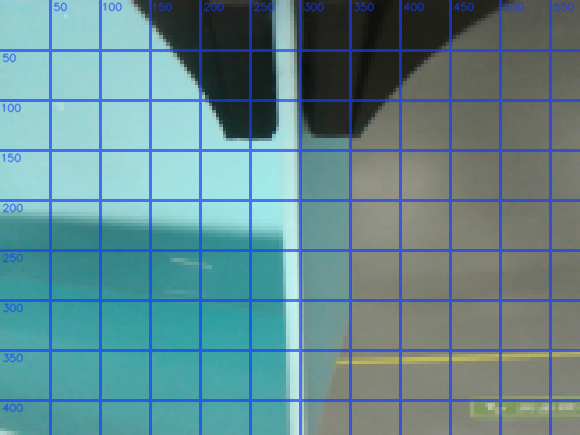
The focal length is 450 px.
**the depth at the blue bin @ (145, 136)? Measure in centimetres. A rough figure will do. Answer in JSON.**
{"estimate_cm": 25}

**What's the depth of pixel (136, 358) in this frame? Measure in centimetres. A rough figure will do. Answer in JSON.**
{"estimate_cm": 27}

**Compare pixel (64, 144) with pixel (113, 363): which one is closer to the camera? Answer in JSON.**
{"estimate": "pixel (113, 363)"}

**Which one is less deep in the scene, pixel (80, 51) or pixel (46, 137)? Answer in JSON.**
{"estimate": "pixel (80, 51)"}

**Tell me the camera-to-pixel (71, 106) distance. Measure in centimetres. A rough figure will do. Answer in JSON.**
{"estimate_cm": 27}

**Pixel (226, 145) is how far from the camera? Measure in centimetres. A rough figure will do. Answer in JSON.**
{"estimate_cm": 22}

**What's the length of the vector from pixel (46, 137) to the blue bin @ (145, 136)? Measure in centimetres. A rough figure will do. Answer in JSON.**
{"estimate_cm": 12}

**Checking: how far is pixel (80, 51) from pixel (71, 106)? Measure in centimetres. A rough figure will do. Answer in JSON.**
{"estimate_cm": 5}

